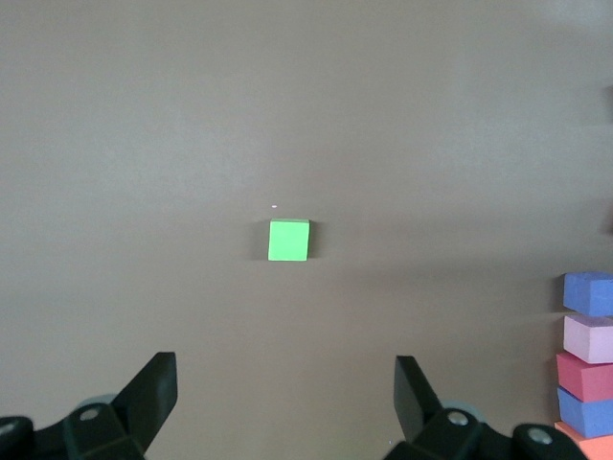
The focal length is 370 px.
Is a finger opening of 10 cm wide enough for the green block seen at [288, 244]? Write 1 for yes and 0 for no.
1
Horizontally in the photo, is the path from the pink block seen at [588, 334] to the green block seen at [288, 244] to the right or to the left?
left
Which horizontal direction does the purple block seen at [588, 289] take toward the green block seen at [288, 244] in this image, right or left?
left
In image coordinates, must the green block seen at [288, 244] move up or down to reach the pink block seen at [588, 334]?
down
